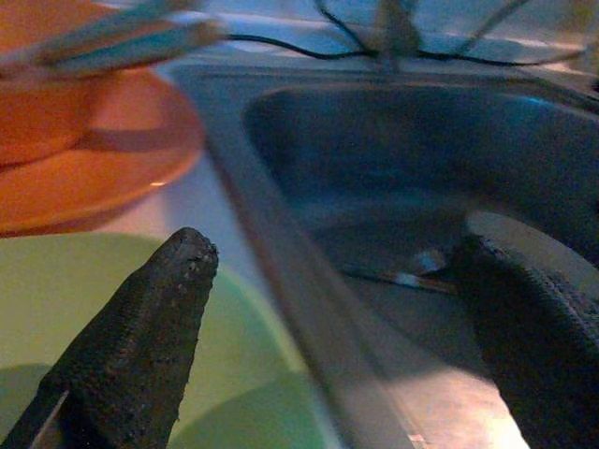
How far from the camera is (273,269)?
0.17m

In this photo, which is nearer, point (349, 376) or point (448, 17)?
point (349, 376)

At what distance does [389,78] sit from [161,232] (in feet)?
1.12

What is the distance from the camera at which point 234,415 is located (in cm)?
11.6

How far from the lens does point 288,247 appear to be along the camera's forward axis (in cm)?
18.7

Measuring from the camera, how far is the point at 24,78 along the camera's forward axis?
0.465 feet

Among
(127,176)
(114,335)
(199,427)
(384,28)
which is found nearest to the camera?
(114,335)

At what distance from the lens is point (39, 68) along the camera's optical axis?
0.447 feet

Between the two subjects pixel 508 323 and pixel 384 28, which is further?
pixel 384 28

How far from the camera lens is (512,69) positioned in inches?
21.87

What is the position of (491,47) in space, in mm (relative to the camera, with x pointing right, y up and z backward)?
(283, 270, -562)

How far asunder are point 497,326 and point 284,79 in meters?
0.34

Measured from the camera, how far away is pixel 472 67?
52.2 centimetres

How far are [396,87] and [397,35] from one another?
0.192 ft

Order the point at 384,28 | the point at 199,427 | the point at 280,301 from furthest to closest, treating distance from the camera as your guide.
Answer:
the point at 384,28
the point at 280,301
the point at 199,427

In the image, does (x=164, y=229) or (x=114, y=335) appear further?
(x=164, y=229)

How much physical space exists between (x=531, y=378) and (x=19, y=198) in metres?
0.20

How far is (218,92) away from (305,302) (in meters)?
0.23

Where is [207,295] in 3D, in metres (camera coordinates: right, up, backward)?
(-0.023, -0.017, -0.094)

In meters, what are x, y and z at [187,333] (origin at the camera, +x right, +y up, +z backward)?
(-0.024, -0.022, -0.080)

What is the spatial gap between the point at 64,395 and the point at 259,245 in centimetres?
13.2

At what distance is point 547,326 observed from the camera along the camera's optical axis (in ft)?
0.22

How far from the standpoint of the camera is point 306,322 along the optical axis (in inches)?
5.95
